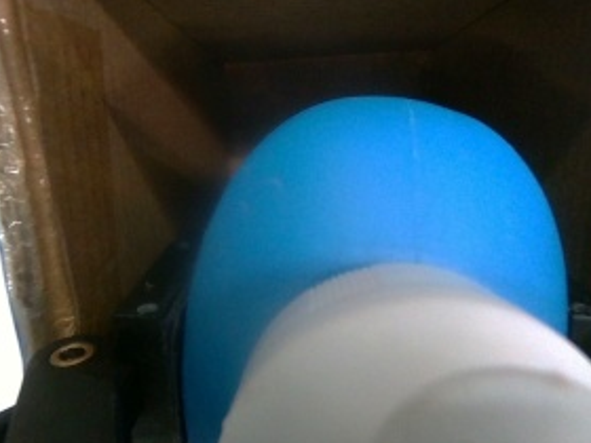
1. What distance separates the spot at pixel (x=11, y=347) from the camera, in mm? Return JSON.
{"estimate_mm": 256}
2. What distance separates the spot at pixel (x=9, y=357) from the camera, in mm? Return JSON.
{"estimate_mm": 258}
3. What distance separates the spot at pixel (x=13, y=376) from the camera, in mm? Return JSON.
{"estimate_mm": 260}
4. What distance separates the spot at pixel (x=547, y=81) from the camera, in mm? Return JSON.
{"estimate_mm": 104}
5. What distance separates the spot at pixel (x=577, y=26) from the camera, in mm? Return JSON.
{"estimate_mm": 99}
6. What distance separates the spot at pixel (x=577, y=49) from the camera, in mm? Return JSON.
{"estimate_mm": 100}
